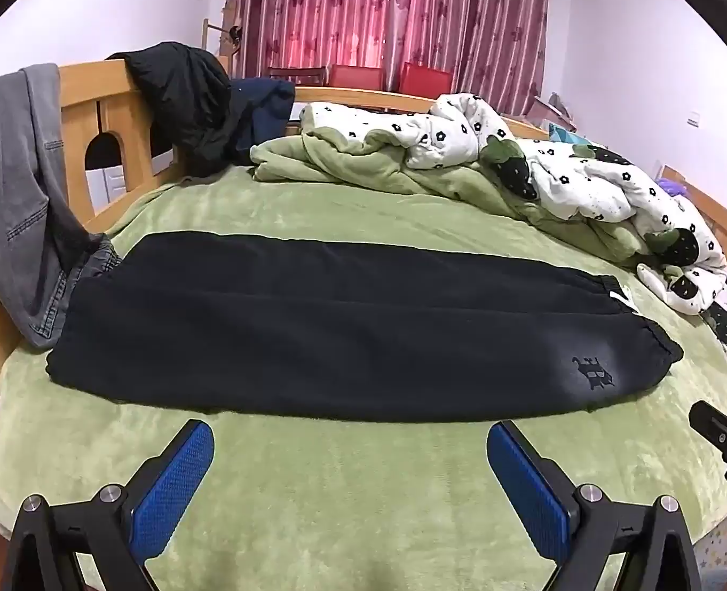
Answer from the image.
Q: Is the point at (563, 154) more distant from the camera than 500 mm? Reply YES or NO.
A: YES
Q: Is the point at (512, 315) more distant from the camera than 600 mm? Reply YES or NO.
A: NO
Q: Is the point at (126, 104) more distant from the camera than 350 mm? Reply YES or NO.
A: YES
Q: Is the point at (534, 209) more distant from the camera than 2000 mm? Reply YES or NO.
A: NO
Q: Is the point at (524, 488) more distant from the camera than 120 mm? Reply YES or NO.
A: NO
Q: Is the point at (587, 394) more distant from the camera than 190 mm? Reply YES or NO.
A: YES
